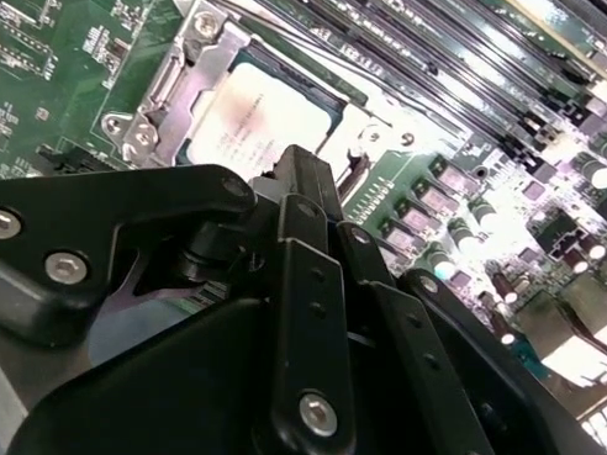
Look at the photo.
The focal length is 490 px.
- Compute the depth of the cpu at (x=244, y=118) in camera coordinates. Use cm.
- 16.9 cm
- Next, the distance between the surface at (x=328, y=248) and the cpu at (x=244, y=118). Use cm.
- 7.0 cm
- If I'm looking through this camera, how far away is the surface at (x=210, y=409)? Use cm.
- 6.5 cm
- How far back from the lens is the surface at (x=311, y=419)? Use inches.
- 2.5 in
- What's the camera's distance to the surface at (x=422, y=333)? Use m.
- 0.092 m
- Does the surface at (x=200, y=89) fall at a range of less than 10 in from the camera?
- Yep
